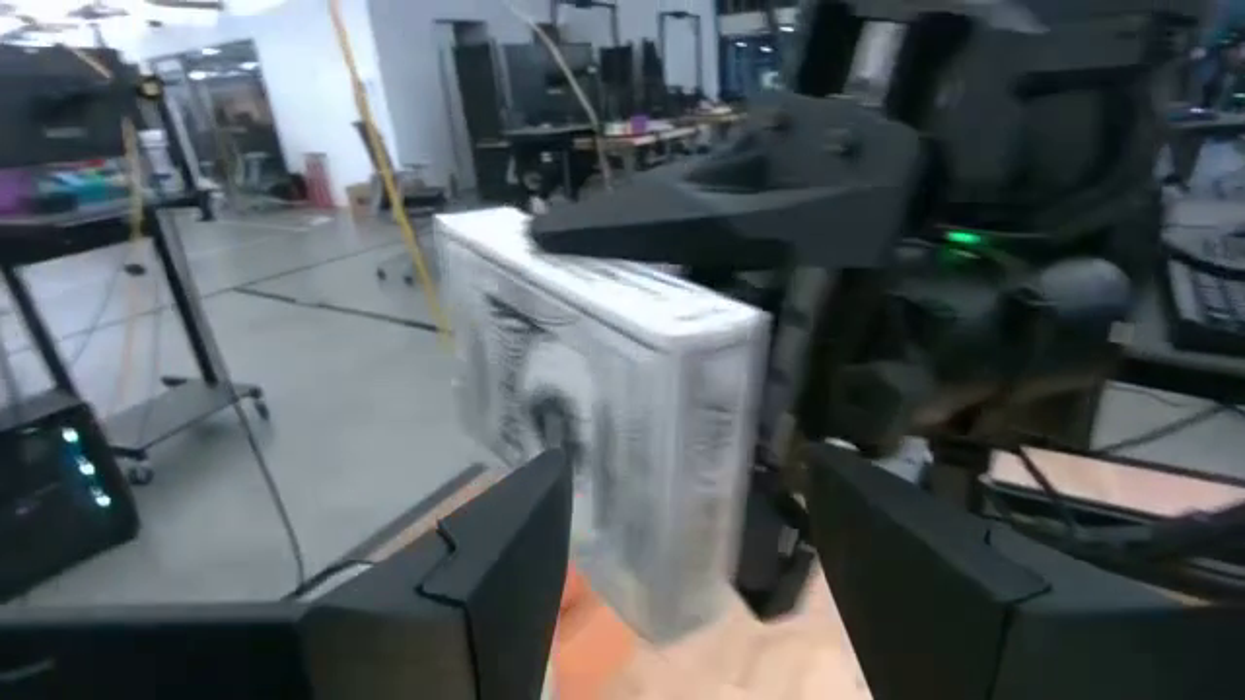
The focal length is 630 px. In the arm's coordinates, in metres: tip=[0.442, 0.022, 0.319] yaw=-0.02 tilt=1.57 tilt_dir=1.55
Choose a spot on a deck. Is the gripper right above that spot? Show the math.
Deck: at (623, 428)
Going straight down, the gripper lands at: (685, 466)
Gap right in the picture ≈ -0.011 m
Gap up in the picture ≈ 0.005 m
Picture right, in the arm's axes = (cos(yaw), sin(yaw)) = (cos(-0.02), sin(-0.02)) = (1.000, -0.020)
Picture up, in the arm's axes = (-sin(yaw), cos(yaw)) = (0.020, 1.000)
Move = gap right × picture right + gap up × picture up = -0.011 × (1.000, -0.020) + 0.005 × (0.020, 1.000) = (-0.011, 0.005) m
Goal = tip + move = (0.442, 0.022) + (-0.011, 0.005) = (0.431, 0.027) m
Distance to move = √((-0.011)² + 0.005²) = 0.012 m
Lined up (within 0.02 m)? 0.012 < 0.02, so yes
